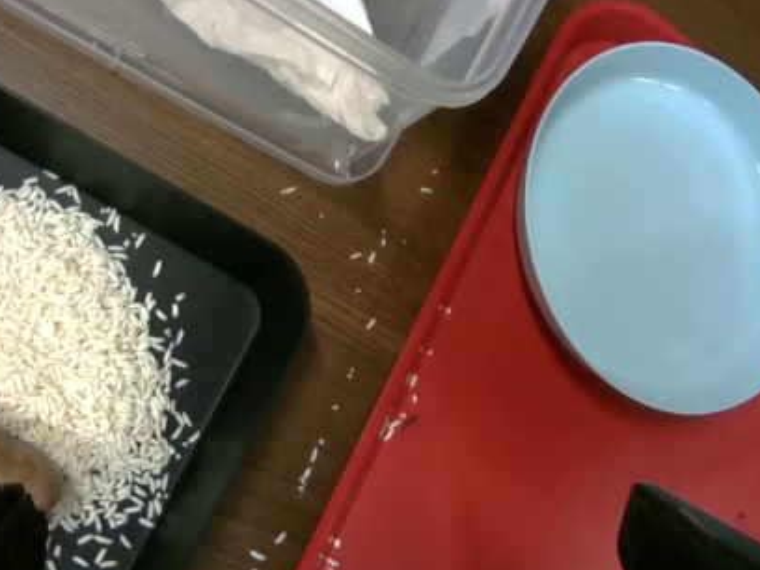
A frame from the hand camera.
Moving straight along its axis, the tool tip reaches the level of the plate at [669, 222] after 9.1 inches.
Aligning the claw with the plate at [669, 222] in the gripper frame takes 7.0 inches to the right and 1.1 inches down.
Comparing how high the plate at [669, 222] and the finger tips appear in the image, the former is higher.
